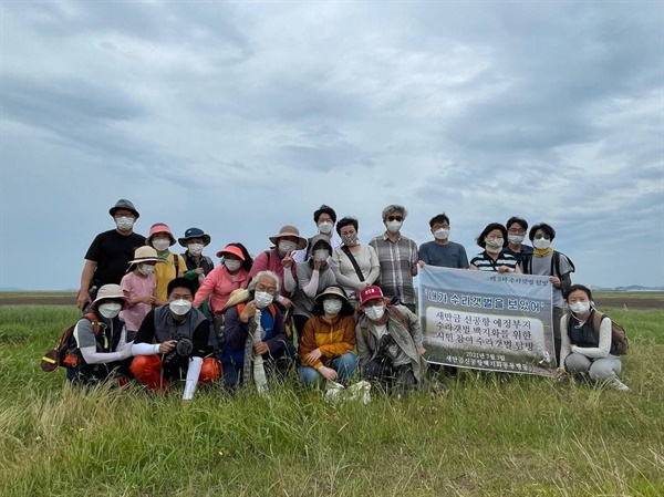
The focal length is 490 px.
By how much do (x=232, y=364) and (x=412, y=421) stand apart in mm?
2138

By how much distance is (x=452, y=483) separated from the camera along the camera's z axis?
3.67 meters

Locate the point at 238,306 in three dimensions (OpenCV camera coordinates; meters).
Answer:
(-1.07, 0.66, 5.59)

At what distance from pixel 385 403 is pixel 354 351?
1.66 metres

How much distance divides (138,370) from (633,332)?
1275 centimetres

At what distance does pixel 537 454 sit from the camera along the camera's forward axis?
13.4ft

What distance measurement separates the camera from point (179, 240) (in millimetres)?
7238

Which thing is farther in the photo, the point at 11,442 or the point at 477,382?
the point at 477,382

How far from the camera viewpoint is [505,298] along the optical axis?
680 cm

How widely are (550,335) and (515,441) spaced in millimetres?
2564

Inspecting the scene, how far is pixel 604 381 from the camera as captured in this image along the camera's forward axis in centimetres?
596

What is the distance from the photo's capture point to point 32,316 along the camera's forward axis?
51.2 feet

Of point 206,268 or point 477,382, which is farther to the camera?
point 206,268

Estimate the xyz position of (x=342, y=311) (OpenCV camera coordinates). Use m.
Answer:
(0.13, 0.78, 6.04)

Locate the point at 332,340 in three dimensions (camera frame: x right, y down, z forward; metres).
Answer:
(0.01, 1.12, 5.96)

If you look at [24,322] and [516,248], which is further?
[24,322]

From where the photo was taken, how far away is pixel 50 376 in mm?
6523

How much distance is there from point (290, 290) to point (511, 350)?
10.2 ft

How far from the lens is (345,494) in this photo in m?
3.49

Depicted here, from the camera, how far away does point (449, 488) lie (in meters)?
3.58

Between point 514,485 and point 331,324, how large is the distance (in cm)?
291

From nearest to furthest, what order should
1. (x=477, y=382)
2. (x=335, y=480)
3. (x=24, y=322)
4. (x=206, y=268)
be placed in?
(x=335, y=480), (x=477, y=382), (x=206, y=268), (x=24, y=322)

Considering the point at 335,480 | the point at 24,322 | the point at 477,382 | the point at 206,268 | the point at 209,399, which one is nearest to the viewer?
the point at 335,480
